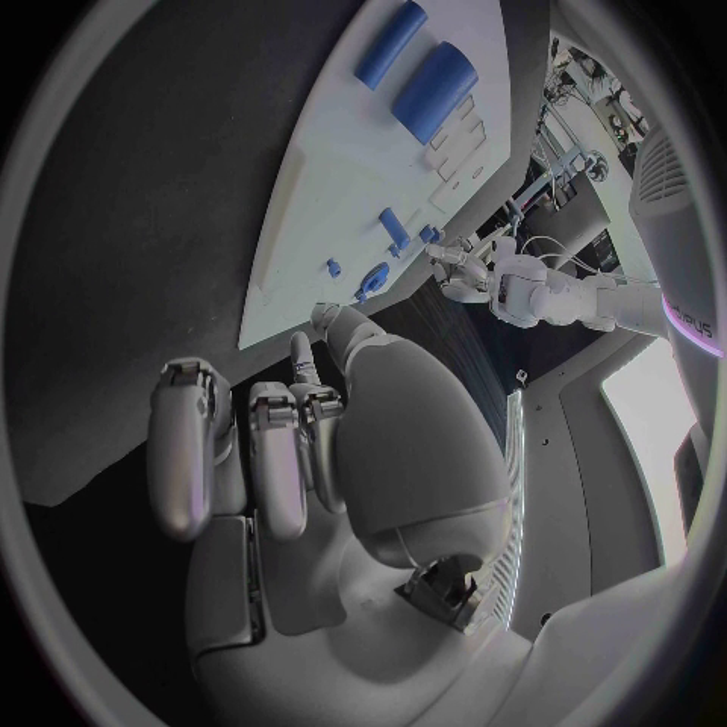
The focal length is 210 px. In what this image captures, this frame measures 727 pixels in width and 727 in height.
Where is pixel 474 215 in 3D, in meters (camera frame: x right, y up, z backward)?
(0.326, 0.329, -0.459)

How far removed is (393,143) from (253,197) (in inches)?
4.60

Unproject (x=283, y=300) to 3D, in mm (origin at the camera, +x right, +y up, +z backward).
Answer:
(-90, 60, -233)

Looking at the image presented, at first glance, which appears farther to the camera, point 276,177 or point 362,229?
point 362,229

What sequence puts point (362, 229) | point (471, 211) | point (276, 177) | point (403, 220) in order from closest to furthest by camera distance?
point (276, 177)
point (362, 229)
point (403, 220)
point (471, 211)

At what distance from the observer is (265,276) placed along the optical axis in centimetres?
15.6

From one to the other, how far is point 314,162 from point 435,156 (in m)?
0.132

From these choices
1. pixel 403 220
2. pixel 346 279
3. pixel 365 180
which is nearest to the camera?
pixel 365 180

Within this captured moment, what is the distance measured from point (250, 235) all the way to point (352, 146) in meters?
0.094

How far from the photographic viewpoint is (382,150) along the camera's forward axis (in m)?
0.130

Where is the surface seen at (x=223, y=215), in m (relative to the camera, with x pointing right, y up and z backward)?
(-0.091, 0.079, -0.106)

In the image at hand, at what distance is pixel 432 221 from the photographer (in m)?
0.312

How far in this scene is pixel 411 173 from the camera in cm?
17.5

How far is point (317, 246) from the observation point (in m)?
0.171

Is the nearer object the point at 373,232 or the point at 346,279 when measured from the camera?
the point at 373,232

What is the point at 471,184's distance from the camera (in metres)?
0.263

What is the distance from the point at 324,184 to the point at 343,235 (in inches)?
2.54

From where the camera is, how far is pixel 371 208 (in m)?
0.177

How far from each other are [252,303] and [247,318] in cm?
2.3

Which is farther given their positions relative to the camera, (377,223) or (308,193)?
(377,223)

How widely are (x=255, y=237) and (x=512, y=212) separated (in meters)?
1.741

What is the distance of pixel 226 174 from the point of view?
86mm

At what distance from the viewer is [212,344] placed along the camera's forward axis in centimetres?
20.3
